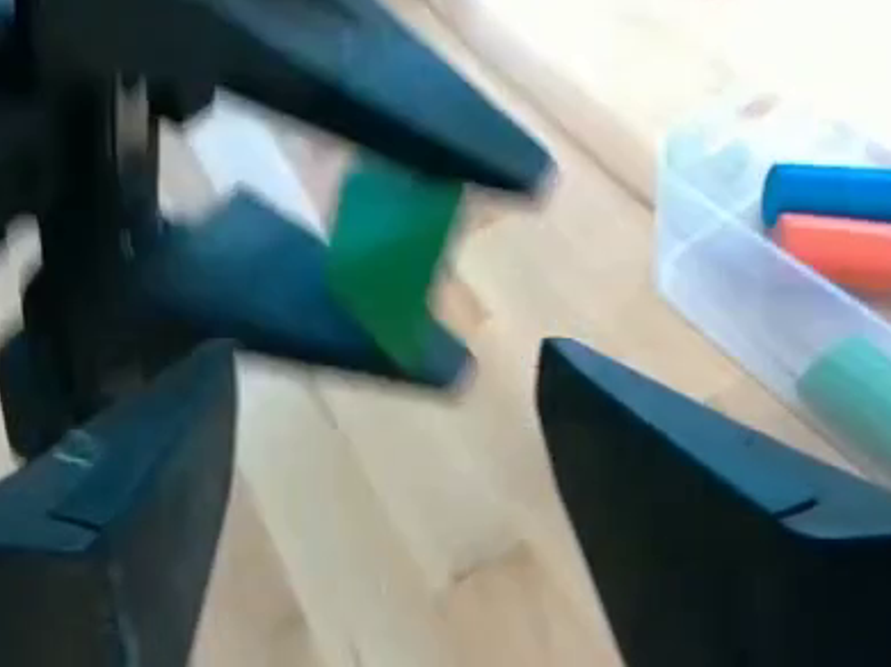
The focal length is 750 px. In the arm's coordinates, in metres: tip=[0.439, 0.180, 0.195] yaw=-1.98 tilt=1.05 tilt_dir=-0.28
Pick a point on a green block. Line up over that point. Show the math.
Green block: pixel (396, 213)
Going straight down, the gripper lands at: (493, 656)
Offset right in the image ≈ -0.001 m
Offset up in the image ≈ 0.029 m
Image right, in the arm's axes = (cos(yaw), sin(yaw)) = (cos(-1.98), sin(-1.98)) = (-0.398, -0.917)
Image up, in the arm's axes = (-sin(yaw), cos(yaw)) = (0.917, -0.398)
Move = offset right × image right + offset up × image up = -0.001 × (-0.398, -0.917) + 0.029 × (0.917, -0.398) = (0.027, -0.011) m
Goal = tip + move = (0.439, 0.180) + (0.027, -0.011) = (0.466, 0.169) m
Length of the move = √(0.027² + (-0.011)²) = 0.029 m
Already lined up (within 0.02 m)? 0.029 ≥ 0.02, so no
